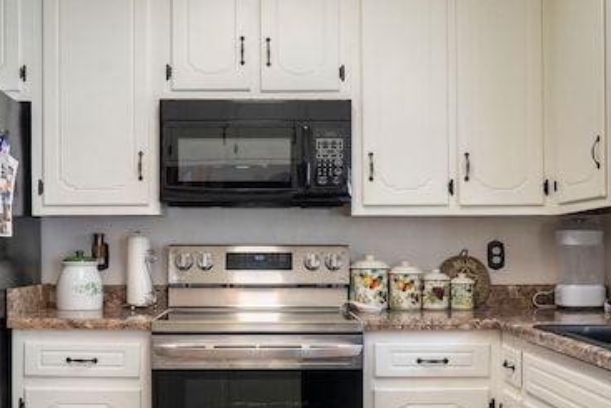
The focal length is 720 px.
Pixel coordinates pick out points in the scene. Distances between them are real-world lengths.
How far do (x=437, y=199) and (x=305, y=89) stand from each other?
2.26 ft

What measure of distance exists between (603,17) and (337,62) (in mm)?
975

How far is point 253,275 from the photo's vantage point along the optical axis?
3.08 m

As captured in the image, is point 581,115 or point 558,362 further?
point 581,115

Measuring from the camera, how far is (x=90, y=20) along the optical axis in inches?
113

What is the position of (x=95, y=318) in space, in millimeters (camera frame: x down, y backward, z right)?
(419, -2556, -767)

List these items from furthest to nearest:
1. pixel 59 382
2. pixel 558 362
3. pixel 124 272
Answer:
pixel 124 272 → pixel 59 382 → pixel 558 362

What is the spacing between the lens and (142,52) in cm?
287

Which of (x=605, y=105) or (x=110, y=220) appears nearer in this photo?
(x=605, y=105)

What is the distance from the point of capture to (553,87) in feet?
9.48

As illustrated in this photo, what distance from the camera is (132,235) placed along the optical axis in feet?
10.1

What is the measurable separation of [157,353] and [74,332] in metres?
0.34

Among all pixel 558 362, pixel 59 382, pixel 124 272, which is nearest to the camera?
pixel 558 362

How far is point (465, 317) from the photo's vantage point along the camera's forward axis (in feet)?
9.07

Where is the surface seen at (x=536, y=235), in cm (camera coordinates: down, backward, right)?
(14, -326, 102)

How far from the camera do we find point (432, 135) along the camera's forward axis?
2.94 meters

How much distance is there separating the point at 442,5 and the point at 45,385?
2.13m

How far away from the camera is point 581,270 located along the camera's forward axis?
304 cm

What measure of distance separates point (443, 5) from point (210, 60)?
96cm

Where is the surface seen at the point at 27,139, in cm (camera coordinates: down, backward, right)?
(-26, -282, -111)

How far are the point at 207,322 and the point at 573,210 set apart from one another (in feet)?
4.68

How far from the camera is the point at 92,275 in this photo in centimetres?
288
